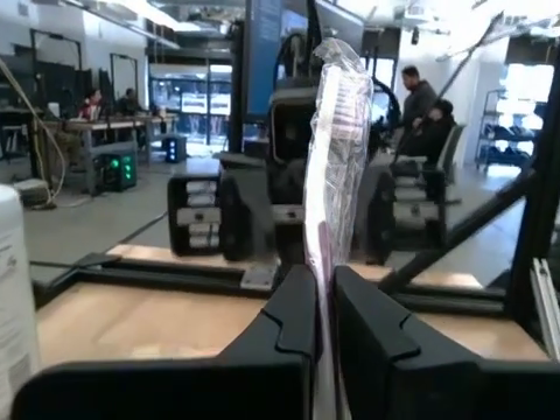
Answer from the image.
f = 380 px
Prompt: Depth reading at the spot at (412,35) in cm? Just the number.
Response: 487

Prompt: Looking at this photo, is the spot at (257,74) farther from the camera than the spot at (133,236)? Write 1 for yes and 0 for no.
Response: 0

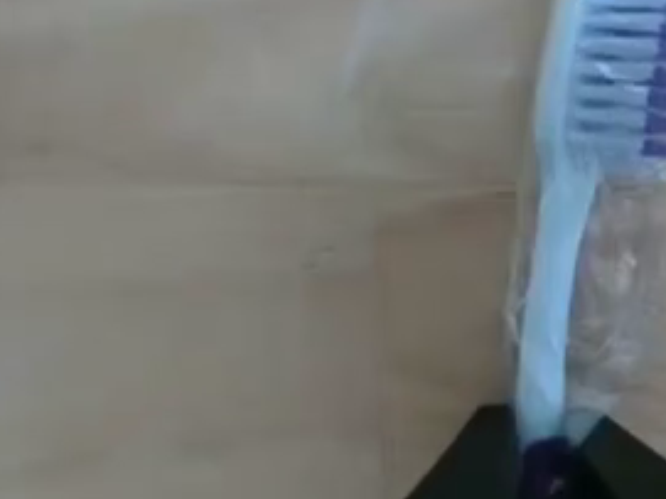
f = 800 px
Prompt: Depth reading at the spot at (13,325) in cm? Just the number.
Response: 11

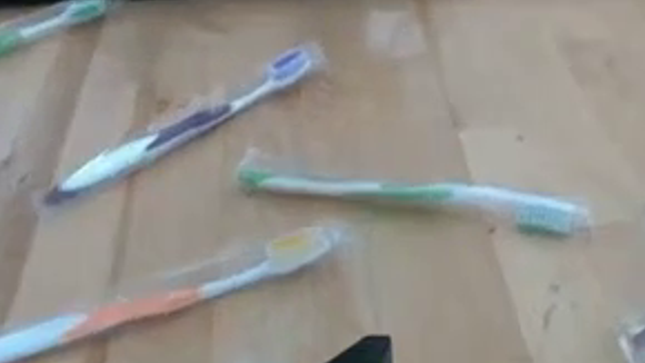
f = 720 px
Prompt: Depth reading at the spot at (279,30) in cm? Just the number.
Response: 55

